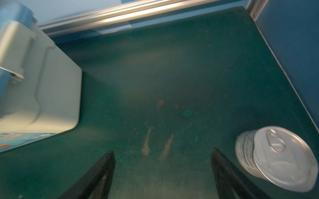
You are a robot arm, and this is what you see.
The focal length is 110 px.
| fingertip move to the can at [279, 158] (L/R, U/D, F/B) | Right: 17.1 cm, down: 6.4 cm and forward: 3.8 cm |
